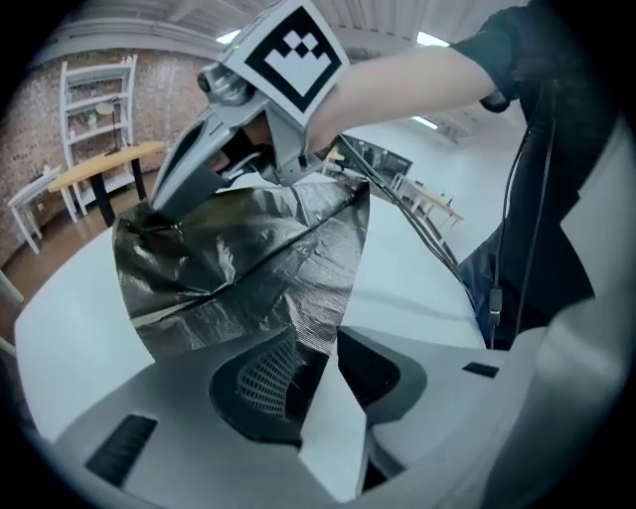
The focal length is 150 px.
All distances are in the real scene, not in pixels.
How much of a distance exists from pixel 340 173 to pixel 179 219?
204.89 inches

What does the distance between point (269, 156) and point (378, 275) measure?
20.1cm

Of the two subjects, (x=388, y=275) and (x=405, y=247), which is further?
(x=405, y=247)

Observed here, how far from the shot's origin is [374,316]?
15.7 cm

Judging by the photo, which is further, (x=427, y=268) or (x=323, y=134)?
(x=427, y=268)

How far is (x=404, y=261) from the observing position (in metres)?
0.253

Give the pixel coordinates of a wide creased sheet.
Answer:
(249, 269)

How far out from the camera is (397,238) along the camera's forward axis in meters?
0.316

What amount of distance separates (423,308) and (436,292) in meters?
0.064

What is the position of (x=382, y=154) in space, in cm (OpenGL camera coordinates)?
(227.7, 323.2, -426.5)

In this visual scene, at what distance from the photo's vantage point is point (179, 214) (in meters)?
0.087

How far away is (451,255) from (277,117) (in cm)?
338.0

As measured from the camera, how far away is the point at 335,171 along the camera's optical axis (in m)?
4.602

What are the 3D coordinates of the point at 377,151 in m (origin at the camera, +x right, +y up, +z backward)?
(2.122, 3.351, -4.293)

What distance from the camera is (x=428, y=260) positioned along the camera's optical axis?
0.282 metres

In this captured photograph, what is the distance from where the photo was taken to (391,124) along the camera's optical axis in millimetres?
3788

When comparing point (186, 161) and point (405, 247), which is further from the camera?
point (405, 247)

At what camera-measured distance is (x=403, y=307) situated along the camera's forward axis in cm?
17.5
